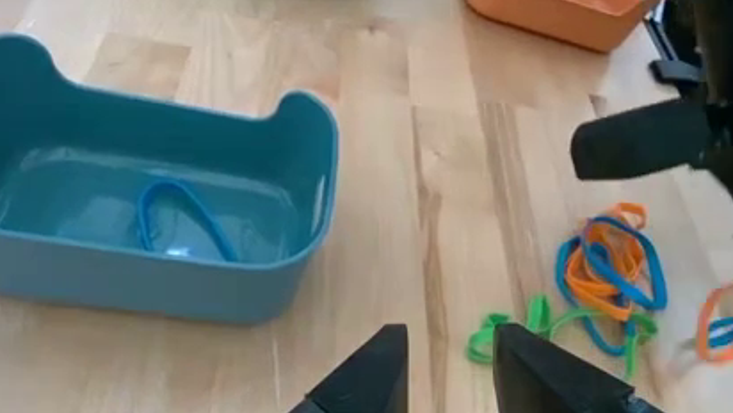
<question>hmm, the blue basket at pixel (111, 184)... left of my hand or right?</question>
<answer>Left</answer>
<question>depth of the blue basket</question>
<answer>10.8 in</answer>
